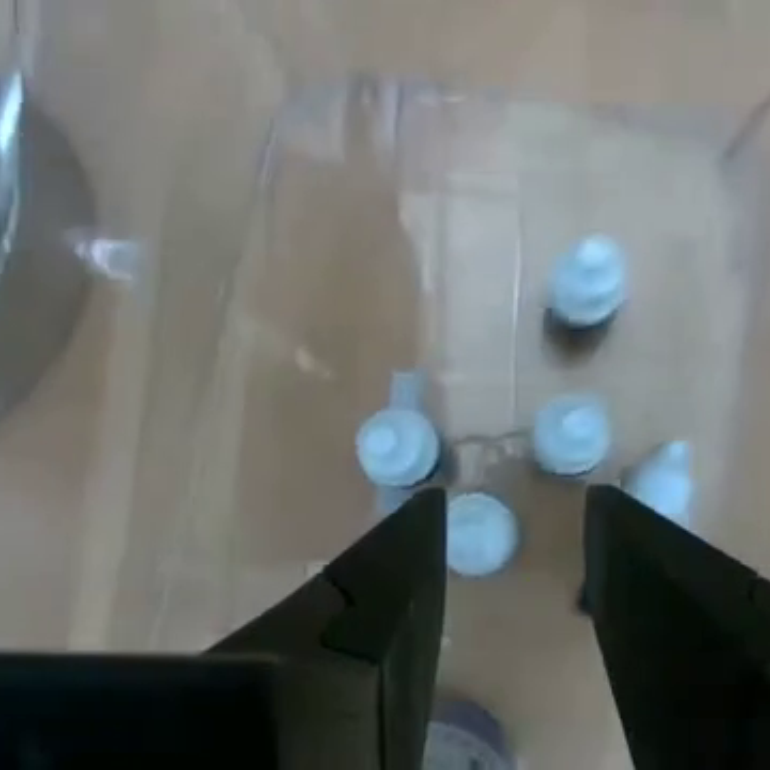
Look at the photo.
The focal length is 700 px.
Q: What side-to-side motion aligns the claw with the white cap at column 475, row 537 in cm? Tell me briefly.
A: From here, 0.6 centimetres left.
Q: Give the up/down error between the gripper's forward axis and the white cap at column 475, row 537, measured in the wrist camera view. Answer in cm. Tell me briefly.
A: Should be 2.2 centimetres down.
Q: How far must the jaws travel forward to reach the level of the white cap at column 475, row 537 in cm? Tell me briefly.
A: About 2.9 centimetres.
